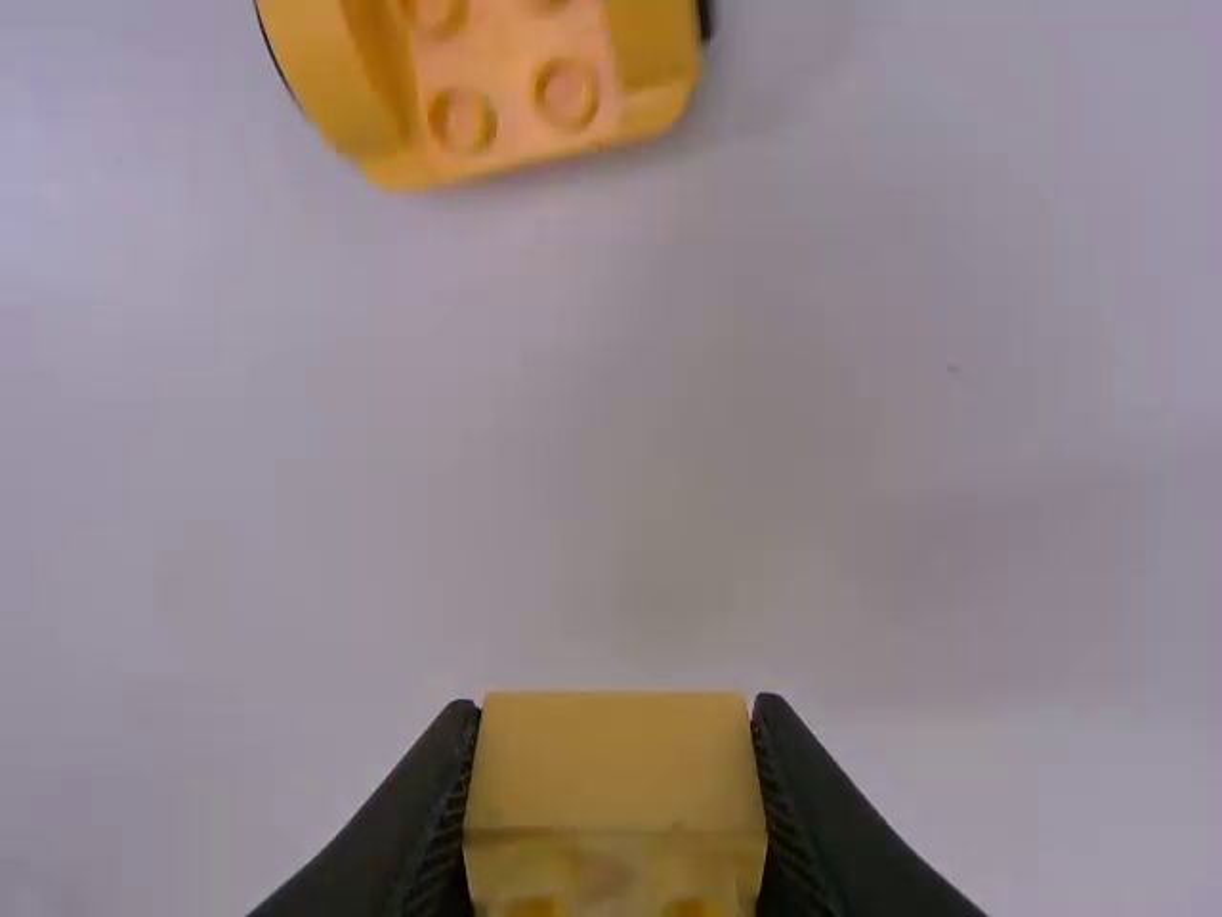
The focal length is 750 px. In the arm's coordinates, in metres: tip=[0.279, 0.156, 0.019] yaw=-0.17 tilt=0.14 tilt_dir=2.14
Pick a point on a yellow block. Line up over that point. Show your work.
Yellow block: at (611, 774)
Where the gripper would land: (618, 742)
Error right in the picture ≈ 0.000 m
Error up in the picture ≈ 0.006 m (measured parallel to the ground, though from here the point appears below the landing spot)
Picture right, in the arm's axes = (cos(yaw), sin(yaw)) = (cos(-0.17), sin(-0.17)) = (0.986, -0.169)
Picture up, in the arm's axes = (-sin(yaw), cos(yaw)) = (0.169, 0.986)
Move = error right × picture right + error up × picture up = 0.000 × (0.986, -0.169) + 0.006 × (0.169, 0.986) = (0.001, 0.006) m
Target = tip + move = (0.279, 0.156) + (0.001, 0.006) = (0.280, 0.162) m
Distance to move = √(0.001² + 0.006²) = 0.006 m
Lined up to begin with (within 0.02 m)? 0.006 < 0.02, so yes
